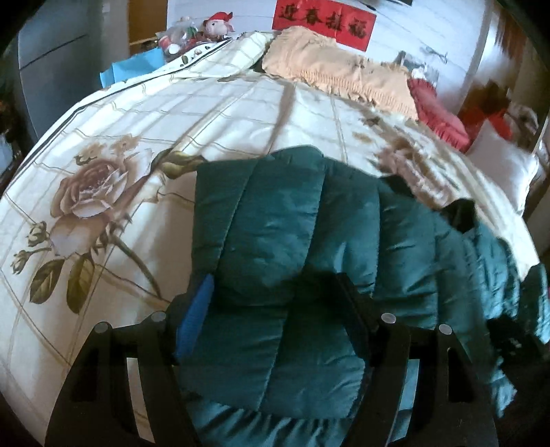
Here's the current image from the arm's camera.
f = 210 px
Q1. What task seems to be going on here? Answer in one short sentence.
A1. A dark green quilted garment seems to be being handled or folded on a bed.

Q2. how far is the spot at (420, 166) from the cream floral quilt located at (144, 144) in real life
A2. ~45.3 centimeters

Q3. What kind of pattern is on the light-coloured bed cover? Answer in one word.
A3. Floral

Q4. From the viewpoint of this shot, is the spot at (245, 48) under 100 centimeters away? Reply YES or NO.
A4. YES

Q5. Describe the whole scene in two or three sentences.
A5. A dark green quilted garment lies on a bed covered with a cream quilt printed with large flowers, and black gripper fingers reach in from the bottom of the view. Toward the back of the bed there are a peach-coloured ruffled pillow and some red and white items. Behind the bed are a red sign with writing on it and a few small stuffed toys.

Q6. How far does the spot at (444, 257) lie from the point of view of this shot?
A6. ~11.5 centimeters

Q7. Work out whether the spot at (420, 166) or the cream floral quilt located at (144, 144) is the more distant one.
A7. the spot at (420, 166)

